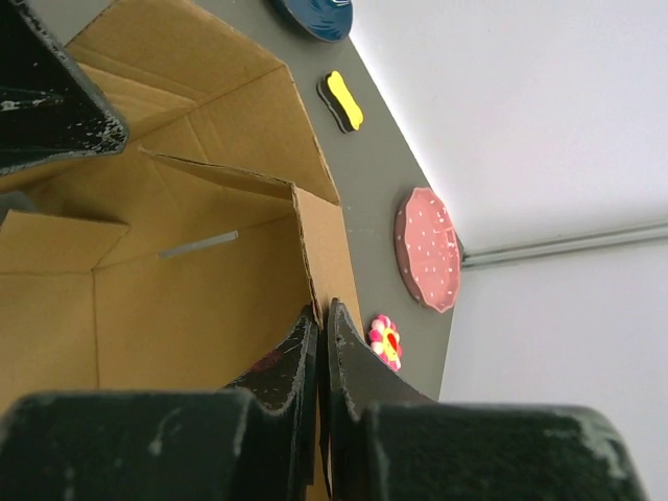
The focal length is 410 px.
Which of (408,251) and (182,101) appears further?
(408,251)

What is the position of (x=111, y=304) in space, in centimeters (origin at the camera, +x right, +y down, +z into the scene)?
(-12.6, 2.8, 22.9)

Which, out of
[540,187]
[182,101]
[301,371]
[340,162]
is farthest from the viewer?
[540,187]

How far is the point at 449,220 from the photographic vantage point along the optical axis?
70.8 centimetres

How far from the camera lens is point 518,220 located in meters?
0.76

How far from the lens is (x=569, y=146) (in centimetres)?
62.5

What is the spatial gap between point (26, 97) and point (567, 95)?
64.3cm

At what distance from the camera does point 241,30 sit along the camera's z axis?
40.2 centimetres

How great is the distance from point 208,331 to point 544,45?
0.57m

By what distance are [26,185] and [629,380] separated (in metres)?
0.68

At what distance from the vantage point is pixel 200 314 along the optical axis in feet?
0.67

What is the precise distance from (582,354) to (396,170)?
0.39 meters

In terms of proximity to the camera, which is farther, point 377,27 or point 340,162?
point 377,27

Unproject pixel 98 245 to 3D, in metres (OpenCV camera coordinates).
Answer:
(-0.127, -0.004, 0.220)

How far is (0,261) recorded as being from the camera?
0.20 m

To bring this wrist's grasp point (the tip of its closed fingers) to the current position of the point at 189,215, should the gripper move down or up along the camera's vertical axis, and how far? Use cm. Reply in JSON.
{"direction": "up", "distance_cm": 4.0}

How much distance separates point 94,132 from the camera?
0.14 m

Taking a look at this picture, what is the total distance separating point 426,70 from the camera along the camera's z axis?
60.6cm

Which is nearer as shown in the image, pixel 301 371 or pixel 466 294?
pixel 301 371

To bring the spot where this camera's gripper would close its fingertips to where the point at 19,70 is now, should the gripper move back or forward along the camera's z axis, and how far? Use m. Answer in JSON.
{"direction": "back", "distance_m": 0.038}

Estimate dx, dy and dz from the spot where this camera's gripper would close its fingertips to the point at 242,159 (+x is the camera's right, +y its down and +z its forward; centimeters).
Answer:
(-3.8, -6.3, 3.6)

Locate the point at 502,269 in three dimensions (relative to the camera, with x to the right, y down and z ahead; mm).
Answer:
(332, 31, 802)

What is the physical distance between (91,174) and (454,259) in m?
0.60

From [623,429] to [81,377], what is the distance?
0.60 metres

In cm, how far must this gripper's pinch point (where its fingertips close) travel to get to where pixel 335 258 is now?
2.3

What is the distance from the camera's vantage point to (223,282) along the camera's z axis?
7.93 inches

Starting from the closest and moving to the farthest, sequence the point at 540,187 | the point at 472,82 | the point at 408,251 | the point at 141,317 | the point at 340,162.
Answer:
the point at 141,317 → the point at 340,162 → the point at 408,251 → the point at 472,82 → the point at 540,187
